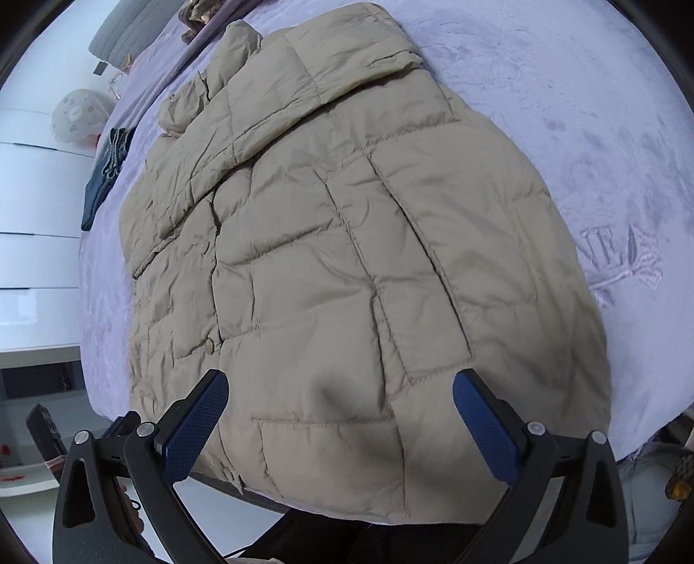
Looking at this photo, what's the depth of the spot at pixel (x=408, y=340) in centimetres?
Answer: 13.5
Locate a large beige quilted puffer coat with one point.
Answer: (x=347, y=260)
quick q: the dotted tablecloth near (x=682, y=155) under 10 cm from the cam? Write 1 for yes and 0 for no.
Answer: no dotted tablecloth visible
